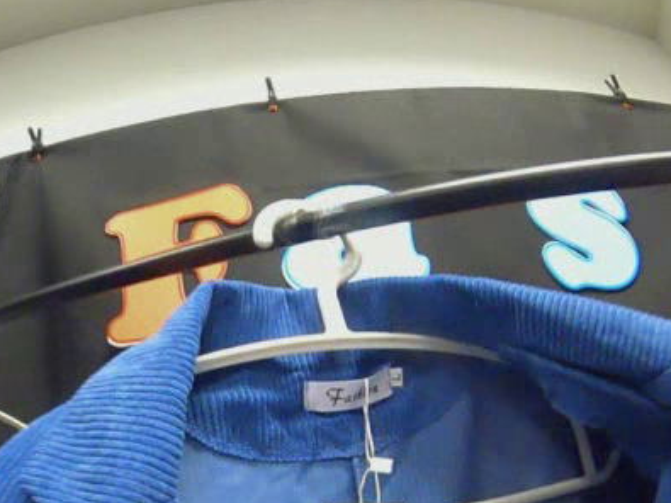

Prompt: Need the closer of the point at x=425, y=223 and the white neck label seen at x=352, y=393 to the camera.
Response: white neck label seen at x=352, y=393

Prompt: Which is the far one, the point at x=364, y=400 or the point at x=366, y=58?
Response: point at x=366, y=58

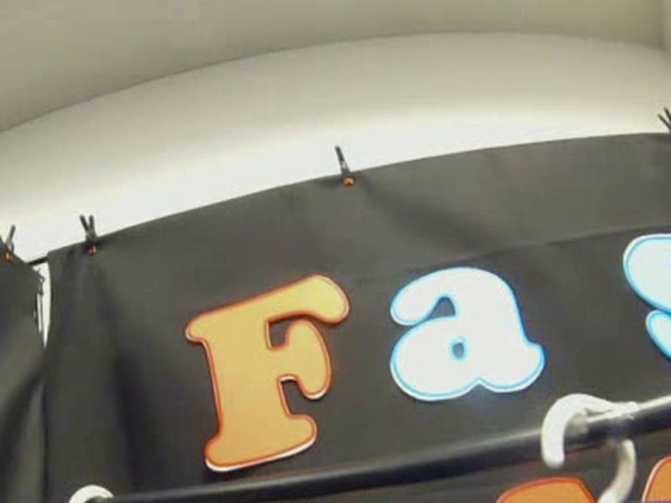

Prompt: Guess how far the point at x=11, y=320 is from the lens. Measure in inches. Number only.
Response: 34.6

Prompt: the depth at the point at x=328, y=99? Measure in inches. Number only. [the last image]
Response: 76.8

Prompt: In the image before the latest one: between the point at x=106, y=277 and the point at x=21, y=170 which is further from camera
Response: point at x=21, y=170

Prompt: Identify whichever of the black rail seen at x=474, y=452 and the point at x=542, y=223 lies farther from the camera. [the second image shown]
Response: point at x=542, y=223

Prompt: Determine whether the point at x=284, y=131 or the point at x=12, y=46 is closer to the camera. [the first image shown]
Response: point at x=284, y=131

